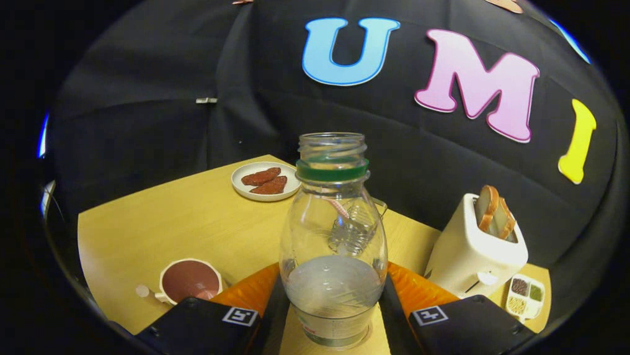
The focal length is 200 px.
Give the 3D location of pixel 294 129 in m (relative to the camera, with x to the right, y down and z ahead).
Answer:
(-0.076, -0.202, 0.725)

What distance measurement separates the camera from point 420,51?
15.39 inches

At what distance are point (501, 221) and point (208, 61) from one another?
1259mm

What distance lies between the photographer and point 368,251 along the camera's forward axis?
91 mm

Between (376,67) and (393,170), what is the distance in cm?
34.7

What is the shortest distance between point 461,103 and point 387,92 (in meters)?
0.20

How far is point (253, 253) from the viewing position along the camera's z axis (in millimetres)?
332

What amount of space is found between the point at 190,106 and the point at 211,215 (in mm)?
766

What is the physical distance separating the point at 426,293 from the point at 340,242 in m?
0.06

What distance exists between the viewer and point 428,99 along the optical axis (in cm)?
42.9

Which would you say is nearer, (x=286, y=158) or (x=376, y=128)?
(x=376, y=128)

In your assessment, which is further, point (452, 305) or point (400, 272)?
point (400, 272)

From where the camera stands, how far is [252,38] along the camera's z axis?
0.73 meters

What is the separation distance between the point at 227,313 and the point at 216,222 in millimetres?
379

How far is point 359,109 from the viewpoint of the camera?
0.55m

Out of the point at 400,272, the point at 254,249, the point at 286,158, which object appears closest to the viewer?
the point at 400,272

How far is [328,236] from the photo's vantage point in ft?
0.29

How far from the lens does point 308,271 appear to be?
9.1cm

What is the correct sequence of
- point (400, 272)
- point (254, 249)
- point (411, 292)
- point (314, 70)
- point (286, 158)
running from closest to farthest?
point (411, 292)
point (400, 272)
point (254, 249)
point (314, 70)
point (286, 158)

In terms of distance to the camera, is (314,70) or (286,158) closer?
(314,70)

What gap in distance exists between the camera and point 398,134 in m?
0.51

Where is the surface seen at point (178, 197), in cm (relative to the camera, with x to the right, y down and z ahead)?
(-36.7, 5.8, 45.3)

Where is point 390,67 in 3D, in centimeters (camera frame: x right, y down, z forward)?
(19.9, -35.1, 45.7)
